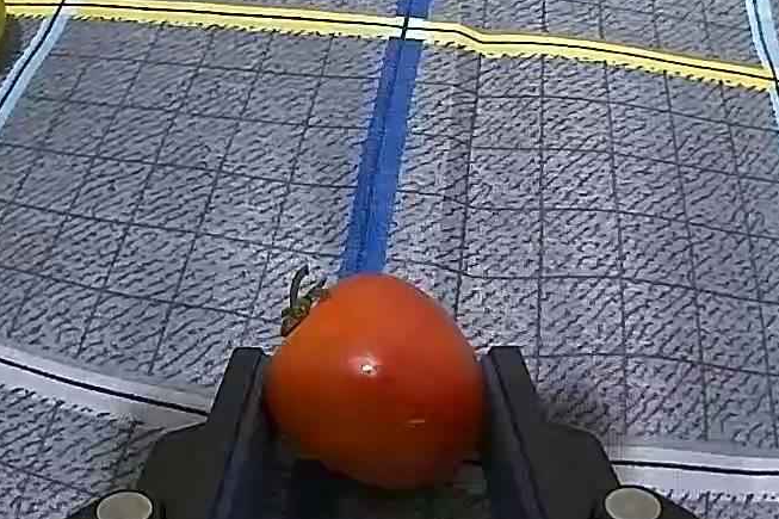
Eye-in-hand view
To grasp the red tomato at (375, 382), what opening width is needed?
3cm
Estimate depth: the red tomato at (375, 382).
10cm
